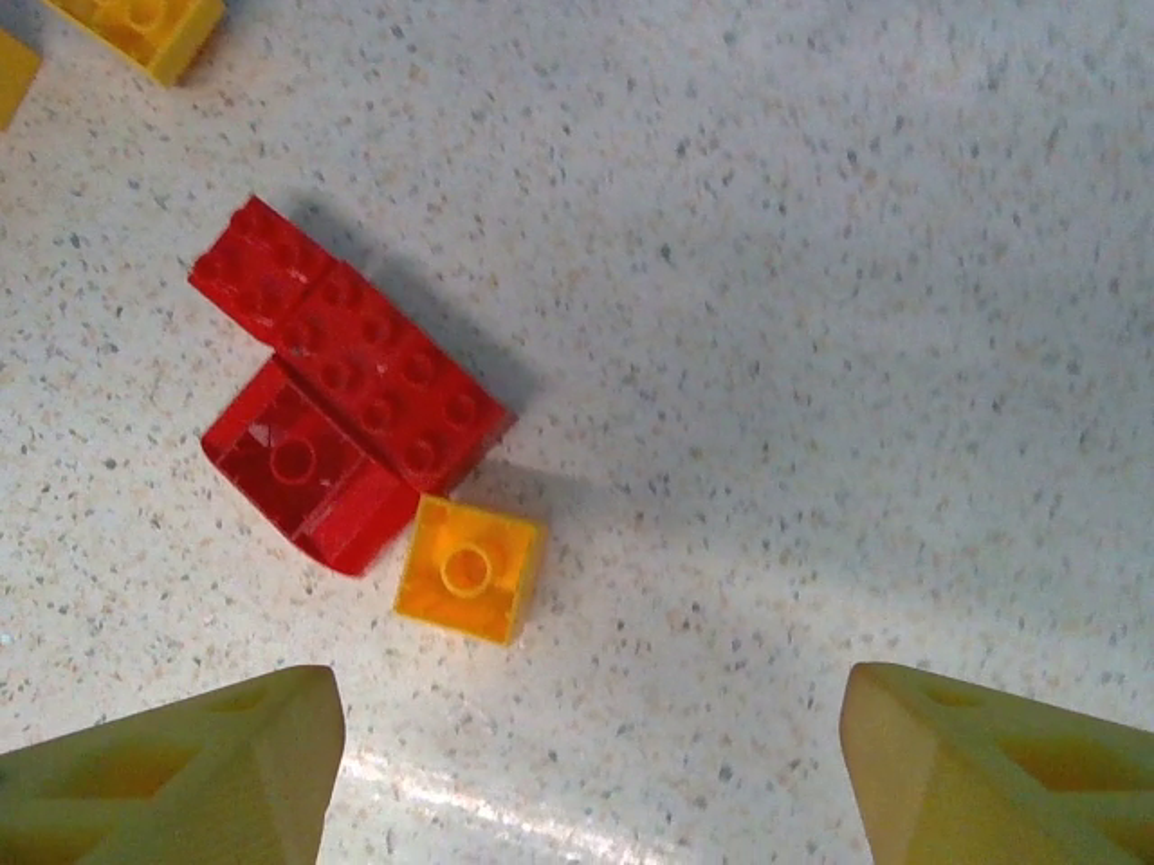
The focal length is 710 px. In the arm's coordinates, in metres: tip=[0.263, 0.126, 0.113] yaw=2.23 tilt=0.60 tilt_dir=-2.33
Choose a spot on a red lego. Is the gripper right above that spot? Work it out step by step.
Red lego: pixel (307, 476)
Where the gripper would land: (628, 615)
Gap right in the image ≈ -0.083 m
Gap up in the image ≈ 0.038 m
Image right, in the arm's axes = (cos(yaw), sin(yaw)) = (cos(2.23), sin(2.23)) = (-0.612, 0.790)
Image up, in the arm's axes = (-sin(yaw), cos(yaw)) = (-0.790, -0.612)
Move = gap right × image right + gap up × image up = -0.083 × (-0.612, 0.790) + 0.038 × (-0.790, -0.612) = (0.021, -0.089) m
Target = tip + move = (0.263, 0.126) + (0.021, -0.089) = (0.284, 0.037) m
Length of the move = √(0.021² + (-0.089)²) = 0.091 m
Lined up (within 0.02 m)? 0.091 ≥ 0.02, so no
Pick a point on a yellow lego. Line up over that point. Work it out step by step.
Yellow lego: pixel (471, 568)
Where the gripper would land: (628, 615)
Gap right in the image ≈ -0.040 m
Gap up in the image ≈ 0.014 m
Image right, in the arm's axes = (cos(yaw), sin(yaw)) = (cos(2.23), sin(2.23)) = (-0.612, 0.790)
Image up, in the arm's axes = (-sin(yaw), cos(yaw)) = (-0.790, -0.612)
Move = gap right × image right + gap up × image up = -0.040 × (-0.612, 0.790) + 0.014 × (-0.790, -0.612) = (0.013, -0.040) m
Target = tip + move = (0.263, 0.126) + (0.013, -0.040) = (0.276, 0.086) m
Length of the move = √(0.013² + (-0.040)²) = 0.042 m
Lined up to begin with (within 0.02 m)? 0.042 ≥ 0.02, so no
